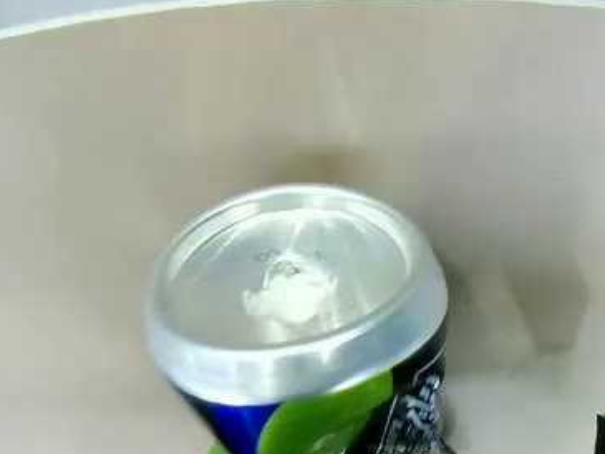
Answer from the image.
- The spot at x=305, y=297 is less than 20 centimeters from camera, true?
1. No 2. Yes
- 2
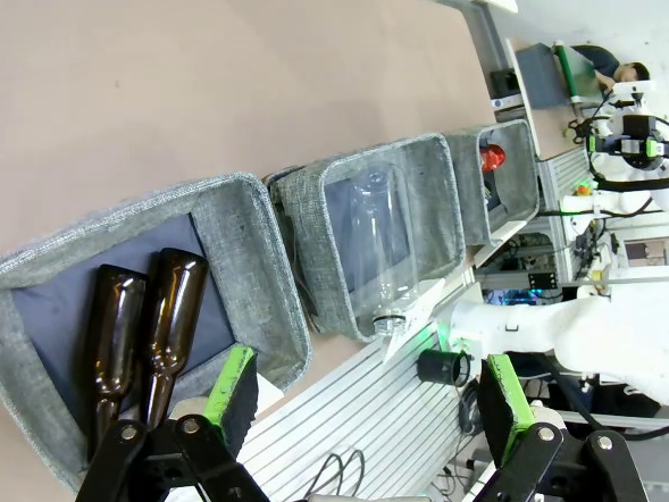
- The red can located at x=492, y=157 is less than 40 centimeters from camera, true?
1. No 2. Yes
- 1
